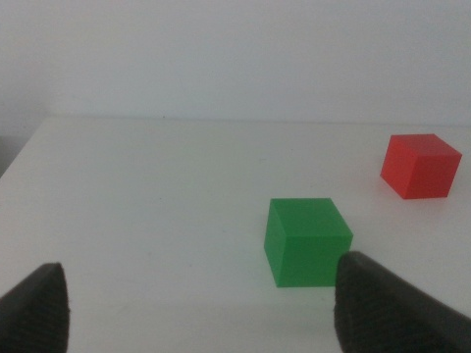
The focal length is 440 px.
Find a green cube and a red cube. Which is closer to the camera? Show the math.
Green cube: at (307, 240), depth ≈ 33.4 cm
Red cube: at (420, 164), depth ≈ 46.0 cm
Comparison: 33.4 < 46.0
Answer: green cube
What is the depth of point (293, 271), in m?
0.349
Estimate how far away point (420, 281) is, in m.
0.368
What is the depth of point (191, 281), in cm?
36.6
